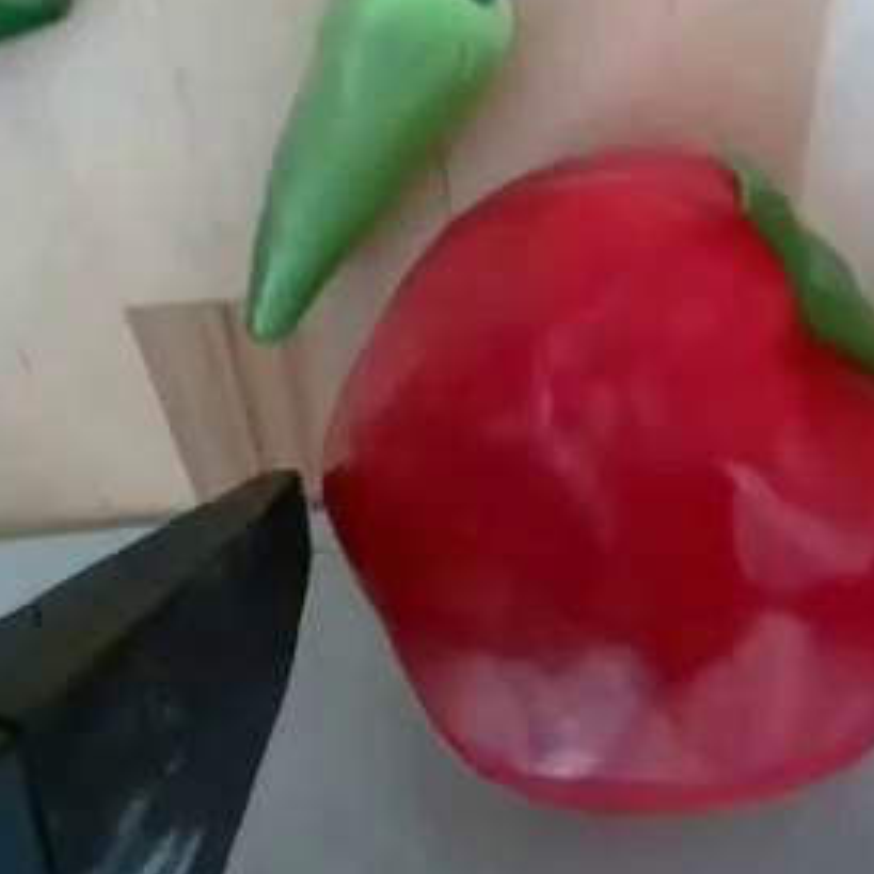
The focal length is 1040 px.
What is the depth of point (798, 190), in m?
0.13
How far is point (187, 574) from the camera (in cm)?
7.8
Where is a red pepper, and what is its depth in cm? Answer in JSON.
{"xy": [661, 472], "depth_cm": 8.3}
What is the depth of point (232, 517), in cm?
9.1
